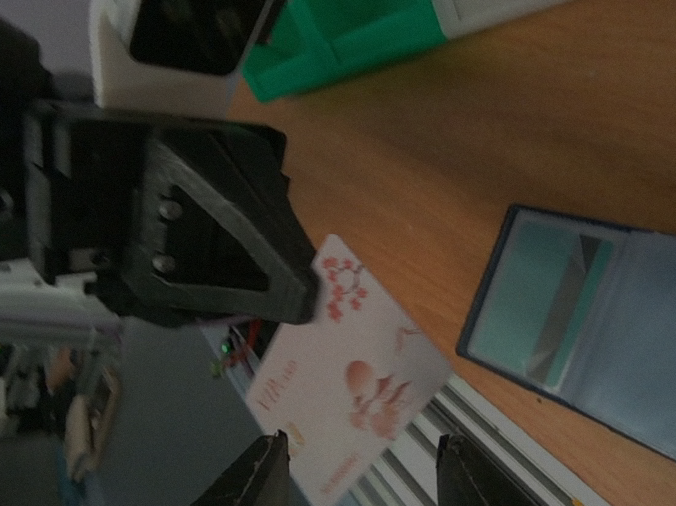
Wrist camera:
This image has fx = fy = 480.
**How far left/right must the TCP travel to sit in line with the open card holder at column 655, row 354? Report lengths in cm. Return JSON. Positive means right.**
{"right_cm": 13.8}

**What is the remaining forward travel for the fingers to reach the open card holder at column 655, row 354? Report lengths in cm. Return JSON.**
{"value_cm": 11.8}

